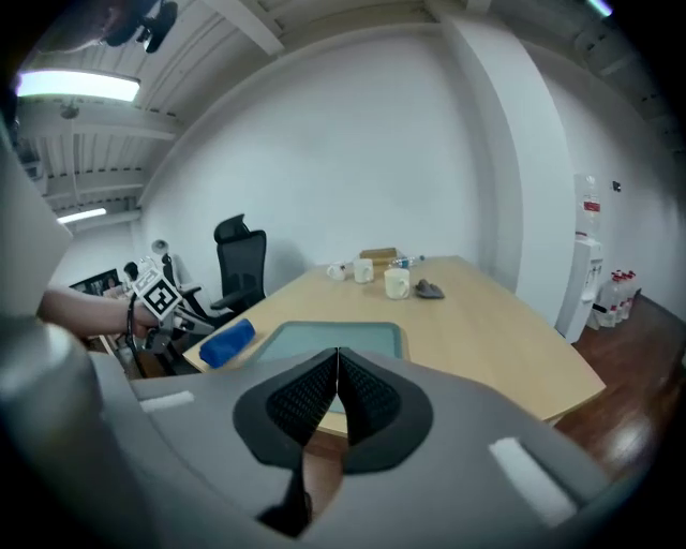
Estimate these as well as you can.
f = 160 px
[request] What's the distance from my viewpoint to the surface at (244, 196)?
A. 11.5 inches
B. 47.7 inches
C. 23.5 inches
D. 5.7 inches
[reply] B
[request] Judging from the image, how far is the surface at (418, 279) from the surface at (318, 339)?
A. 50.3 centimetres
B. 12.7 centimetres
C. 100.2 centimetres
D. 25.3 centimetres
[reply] A
